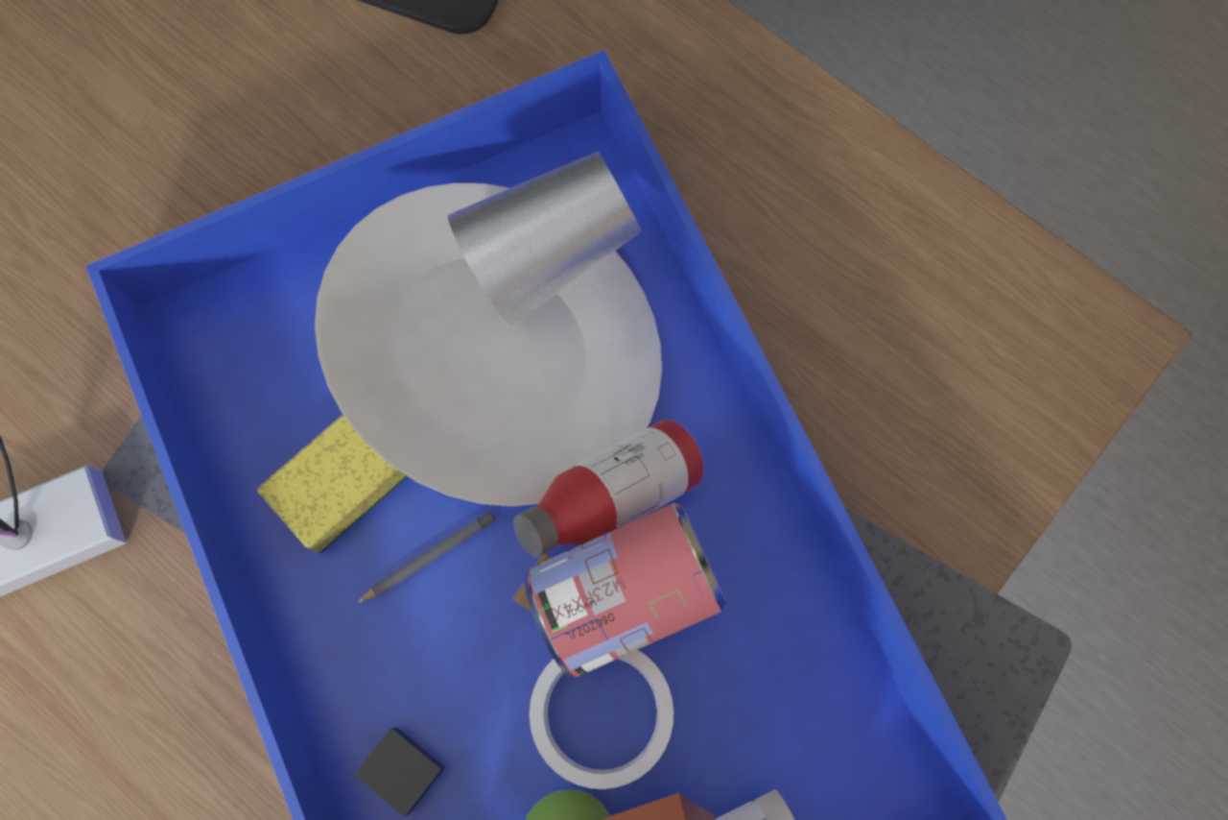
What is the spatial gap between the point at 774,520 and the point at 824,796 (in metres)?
0.191

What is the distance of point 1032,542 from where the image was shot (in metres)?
0.816

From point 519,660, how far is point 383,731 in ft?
0.344

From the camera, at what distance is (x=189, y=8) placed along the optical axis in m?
0.927

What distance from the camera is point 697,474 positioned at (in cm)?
77.5

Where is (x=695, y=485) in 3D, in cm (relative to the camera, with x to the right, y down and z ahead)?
(5.6, 5.2, 78.3)

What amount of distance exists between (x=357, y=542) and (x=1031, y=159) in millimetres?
1239

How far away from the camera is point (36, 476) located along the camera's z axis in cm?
83.0

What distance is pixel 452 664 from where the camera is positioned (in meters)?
0.792

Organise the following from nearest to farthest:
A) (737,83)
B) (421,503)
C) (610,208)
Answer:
(610,208) < (421,503) < (737,83)

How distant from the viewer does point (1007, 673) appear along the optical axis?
793 mm

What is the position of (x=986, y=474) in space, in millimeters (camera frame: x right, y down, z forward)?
(273, 47, 829)

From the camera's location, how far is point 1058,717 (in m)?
1.451

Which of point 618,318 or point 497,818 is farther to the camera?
point 618,318

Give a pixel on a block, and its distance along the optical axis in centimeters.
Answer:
(399,771), 75.3 centimeters

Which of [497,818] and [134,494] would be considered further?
[134,494]

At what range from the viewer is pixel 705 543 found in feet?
2.668

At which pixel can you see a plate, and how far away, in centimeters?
(474, 368), 80.6 centimeters

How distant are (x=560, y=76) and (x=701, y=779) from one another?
0.509 metres
